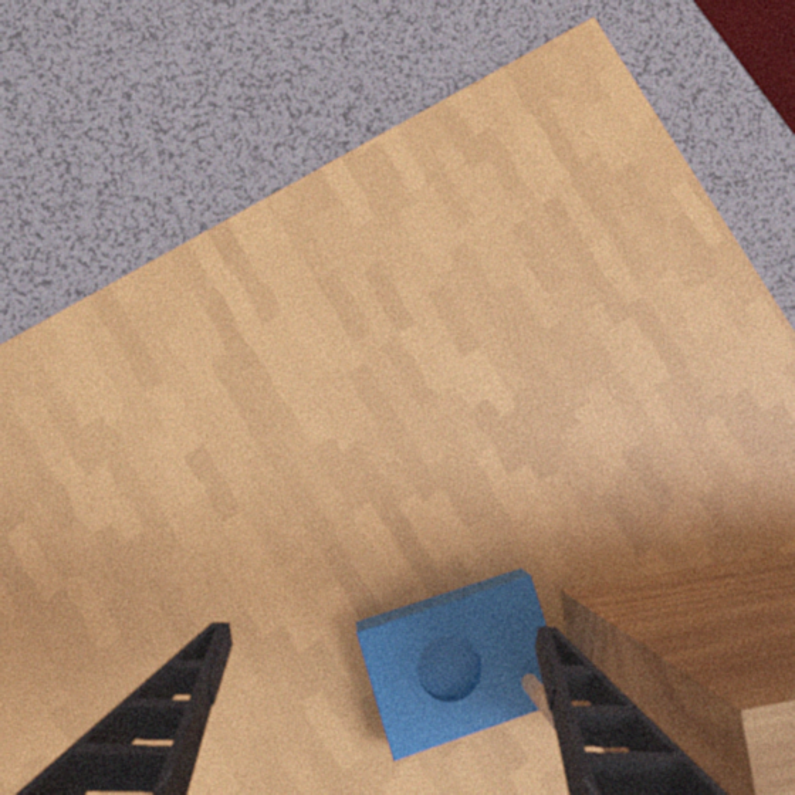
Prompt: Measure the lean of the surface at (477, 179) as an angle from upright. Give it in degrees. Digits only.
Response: 90

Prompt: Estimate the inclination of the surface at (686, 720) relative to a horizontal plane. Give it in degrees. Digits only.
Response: 90

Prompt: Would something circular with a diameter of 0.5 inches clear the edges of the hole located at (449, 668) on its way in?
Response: yes

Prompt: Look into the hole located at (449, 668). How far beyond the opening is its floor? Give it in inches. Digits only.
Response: 0.2

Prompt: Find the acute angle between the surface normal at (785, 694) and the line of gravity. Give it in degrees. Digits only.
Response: 89

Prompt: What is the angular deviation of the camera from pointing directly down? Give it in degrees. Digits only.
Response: 6

